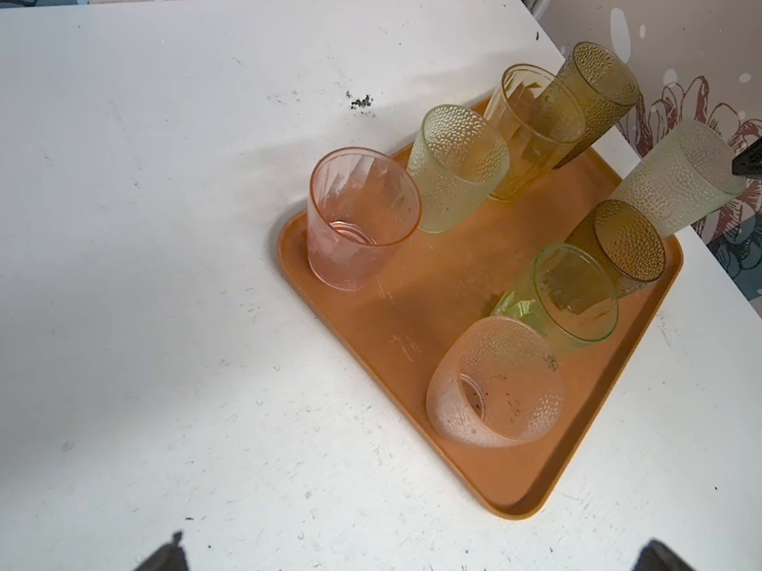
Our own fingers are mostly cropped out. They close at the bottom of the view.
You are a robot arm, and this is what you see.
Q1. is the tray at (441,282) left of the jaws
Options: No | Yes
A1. No

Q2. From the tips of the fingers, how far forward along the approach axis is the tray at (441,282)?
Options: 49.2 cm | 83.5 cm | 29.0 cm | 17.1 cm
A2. 29.0 cm

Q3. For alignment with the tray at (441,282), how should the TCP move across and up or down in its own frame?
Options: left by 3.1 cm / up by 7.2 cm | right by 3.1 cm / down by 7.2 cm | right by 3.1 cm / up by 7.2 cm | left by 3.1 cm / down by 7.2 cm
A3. right by 3.1 cm / down by 7.2 cm

